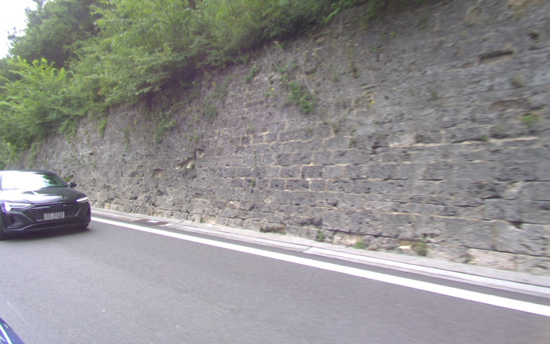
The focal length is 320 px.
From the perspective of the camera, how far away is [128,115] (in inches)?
517

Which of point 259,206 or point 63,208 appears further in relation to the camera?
point 63,208

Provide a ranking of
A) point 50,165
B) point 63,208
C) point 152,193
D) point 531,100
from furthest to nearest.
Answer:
point 50,165 → point 152,193 → point 63,208 → point 531,100

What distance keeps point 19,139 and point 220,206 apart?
70.3 ft

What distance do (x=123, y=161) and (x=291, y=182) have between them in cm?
839

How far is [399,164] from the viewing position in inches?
233

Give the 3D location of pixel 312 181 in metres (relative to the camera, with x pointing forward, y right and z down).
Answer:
(6.86, 0.79, 0.20)

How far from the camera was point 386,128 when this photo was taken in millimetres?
6230

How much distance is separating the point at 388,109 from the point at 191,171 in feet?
19.1

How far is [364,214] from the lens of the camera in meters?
6.06

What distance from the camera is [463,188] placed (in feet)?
16.9

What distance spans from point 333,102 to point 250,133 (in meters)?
2.41

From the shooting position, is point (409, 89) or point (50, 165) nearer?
point (409, 89)

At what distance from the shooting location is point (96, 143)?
14.5 m

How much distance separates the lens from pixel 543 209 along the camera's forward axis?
4566mm

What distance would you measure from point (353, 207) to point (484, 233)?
2.06 metres

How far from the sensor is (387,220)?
5.74 metres

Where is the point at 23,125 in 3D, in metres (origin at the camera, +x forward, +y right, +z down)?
(22.41, -18.29, -3.27)

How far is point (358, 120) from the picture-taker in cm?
661

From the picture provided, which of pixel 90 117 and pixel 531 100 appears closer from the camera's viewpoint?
pixel 531 100

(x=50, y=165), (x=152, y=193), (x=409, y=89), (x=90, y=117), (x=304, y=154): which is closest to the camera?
(x=409, y=89)

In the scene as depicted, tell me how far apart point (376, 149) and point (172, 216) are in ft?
20.8

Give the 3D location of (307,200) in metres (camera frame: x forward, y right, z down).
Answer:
(6.81, 0.68, 0.57)
